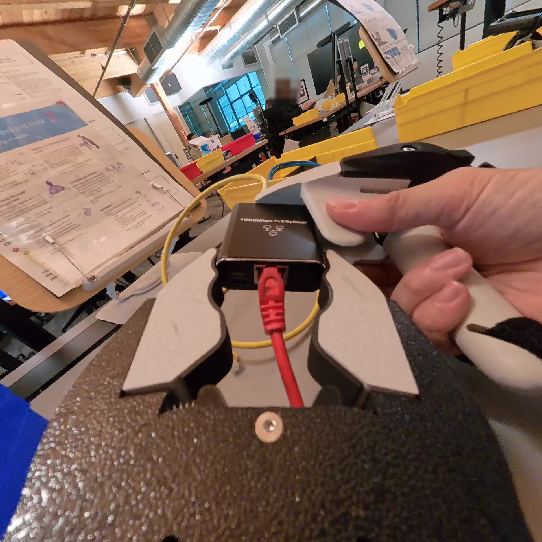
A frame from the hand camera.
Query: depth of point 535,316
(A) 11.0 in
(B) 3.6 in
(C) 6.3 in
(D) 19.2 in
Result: B
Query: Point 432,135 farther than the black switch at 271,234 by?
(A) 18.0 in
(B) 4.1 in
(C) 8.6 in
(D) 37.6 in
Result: A
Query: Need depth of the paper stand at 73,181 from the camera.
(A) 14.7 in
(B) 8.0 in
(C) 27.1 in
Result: A
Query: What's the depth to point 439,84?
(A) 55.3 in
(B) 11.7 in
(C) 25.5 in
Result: C
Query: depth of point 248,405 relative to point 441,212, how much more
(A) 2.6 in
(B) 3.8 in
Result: B
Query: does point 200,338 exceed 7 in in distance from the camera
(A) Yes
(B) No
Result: B
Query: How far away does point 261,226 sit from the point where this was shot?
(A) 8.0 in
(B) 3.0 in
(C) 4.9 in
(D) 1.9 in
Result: C
